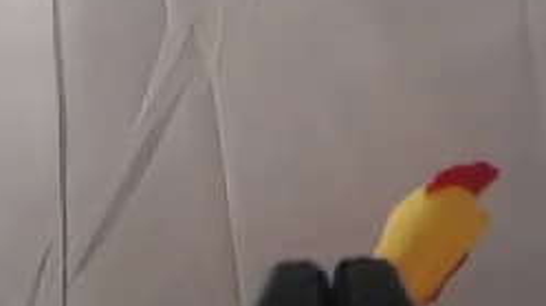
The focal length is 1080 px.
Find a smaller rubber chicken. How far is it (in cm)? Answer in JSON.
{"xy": [439, 221], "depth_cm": 48.6}
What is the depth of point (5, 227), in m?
0.909
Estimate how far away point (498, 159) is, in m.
0.794
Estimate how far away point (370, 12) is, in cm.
81.5
